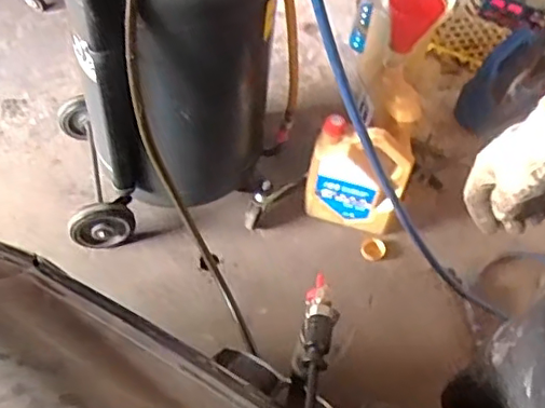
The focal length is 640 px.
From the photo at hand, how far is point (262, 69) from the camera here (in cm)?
124.0

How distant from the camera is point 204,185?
4.610ft

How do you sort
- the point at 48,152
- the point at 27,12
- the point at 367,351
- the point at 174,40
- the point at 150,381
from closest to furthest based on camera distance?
the point at 150,381, the point at 174,40, the point at 367,351, the point at 48,152, the point at 27,12

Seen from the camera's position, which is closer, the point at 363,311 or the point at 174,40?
the point at 174,40

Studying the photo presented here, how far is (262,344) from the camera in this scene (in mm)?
1369

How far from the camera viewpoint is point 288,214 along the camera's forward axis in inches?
59.53

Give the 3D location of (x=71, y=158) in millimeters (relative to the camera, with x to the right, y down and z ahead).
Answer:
(-523, -119, 1638)

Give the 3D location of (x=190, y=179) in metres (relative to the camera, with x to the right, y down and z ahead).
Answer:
(-0.177, -0.052, 1.367)

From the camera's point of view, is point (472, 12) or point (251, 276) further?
point (472, 12)

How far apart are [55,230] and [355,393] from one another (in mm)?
793

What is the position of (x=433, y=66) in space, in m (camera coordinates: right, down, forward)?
(0.460, -0.396, 1.861)

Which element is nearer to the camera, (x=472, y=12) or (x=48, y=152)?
(x=48, y=152)

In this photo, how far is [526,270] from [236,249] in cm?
64.8

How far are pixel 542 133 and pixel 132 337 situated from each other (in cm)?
42.2

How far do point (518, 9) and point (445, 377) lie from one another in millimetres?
1165

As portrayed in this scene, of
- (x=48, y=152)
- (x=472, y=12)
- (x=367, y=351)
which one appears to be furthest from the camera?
(x=472, y=12)

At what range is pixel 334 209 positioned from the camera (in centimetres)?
147.3

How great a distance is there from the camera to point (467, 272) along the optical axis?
4.773 ft

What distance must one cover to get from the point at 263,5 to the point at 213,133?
299mm

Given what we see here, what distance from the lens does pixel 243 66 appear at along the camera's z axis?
1207mm

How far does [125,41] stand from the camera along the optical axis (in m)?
1.027

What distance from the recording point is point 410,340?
134.8 centimetres

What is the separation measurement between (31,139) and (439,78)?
1.187m
